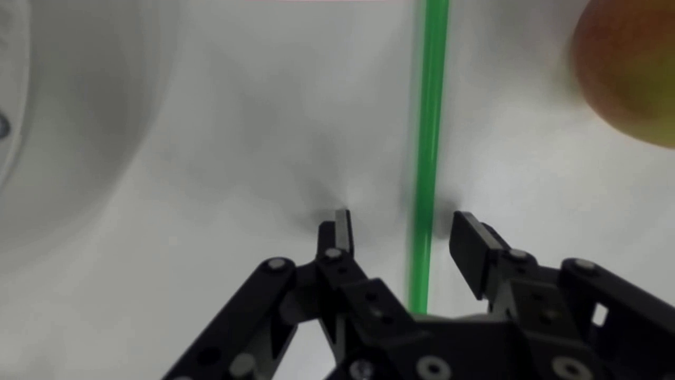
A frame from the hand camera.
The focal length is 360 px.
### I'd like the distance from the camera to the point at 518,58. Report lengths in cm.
14.2

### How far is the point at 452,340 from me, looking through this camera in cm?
8.2

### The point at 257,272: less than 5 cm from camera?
no

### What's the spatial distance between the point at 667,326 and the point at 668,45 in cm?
7.1

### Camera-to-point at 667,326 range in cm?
9.1

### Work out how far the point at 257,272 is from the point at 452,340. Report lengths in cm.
6.1

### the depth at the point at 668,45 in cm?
9.3

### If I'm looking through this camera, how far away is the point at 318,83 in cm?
14.1

